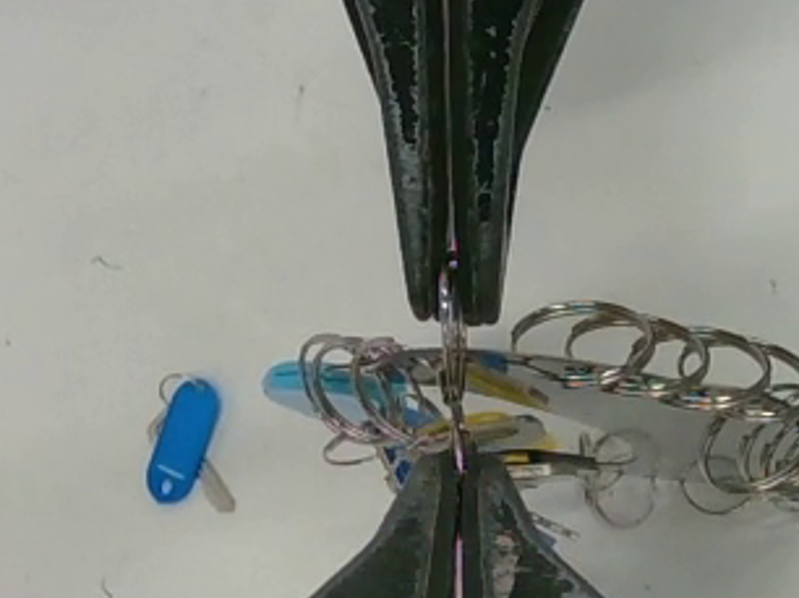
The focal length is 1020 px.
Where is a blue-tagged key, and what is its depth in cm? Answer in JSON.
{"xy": [178, 463], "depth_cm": 37.8}
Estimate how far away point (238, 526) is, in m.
0.367
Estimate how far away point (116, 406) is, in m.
0.405
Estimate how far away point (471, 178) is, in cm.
13.5
